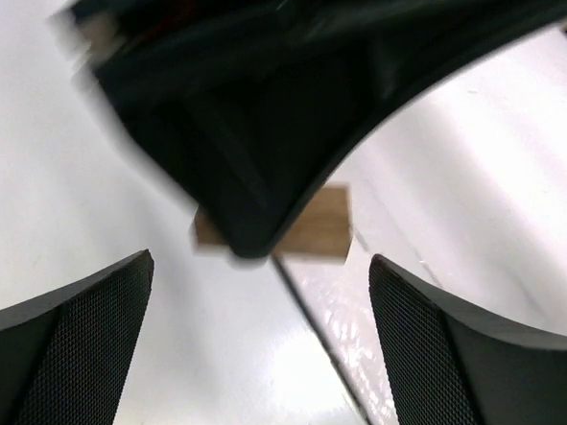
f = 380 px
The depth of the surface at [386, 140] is 47 centimeters.
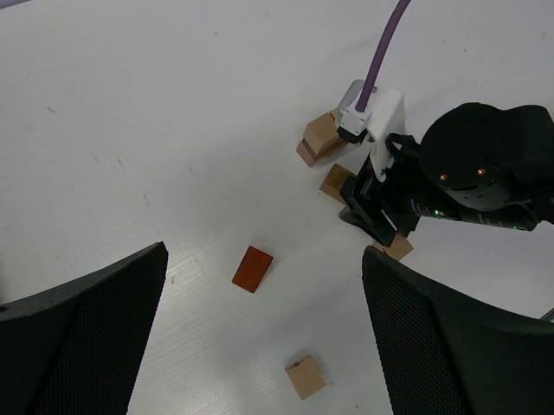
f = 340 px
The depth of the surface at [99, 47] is 44 centimeters.
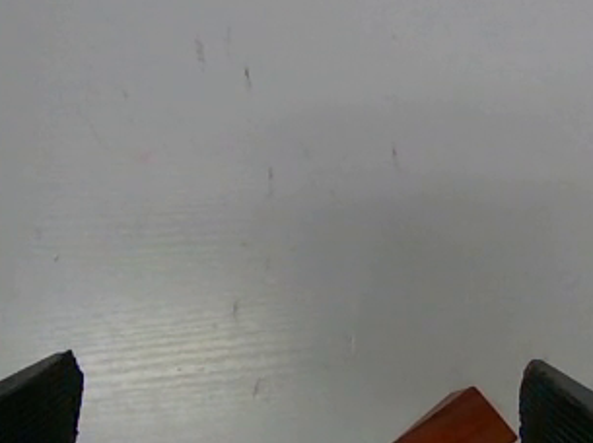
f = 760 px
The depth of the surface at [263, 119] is 39 centimeters.
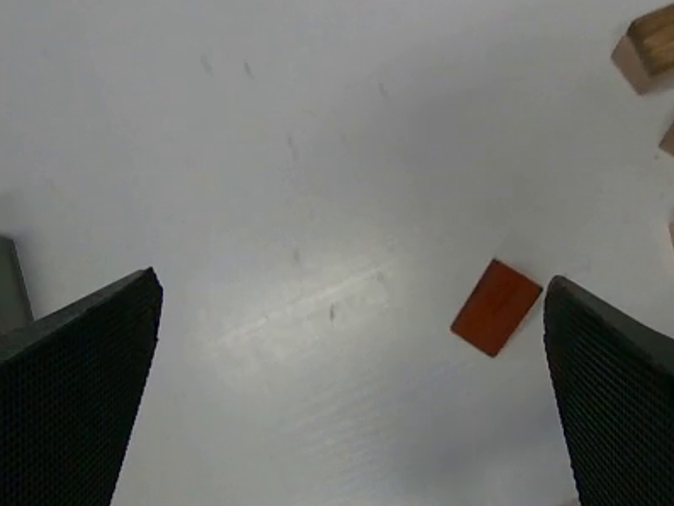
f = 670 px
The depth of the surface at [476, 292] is 35 centimeters.
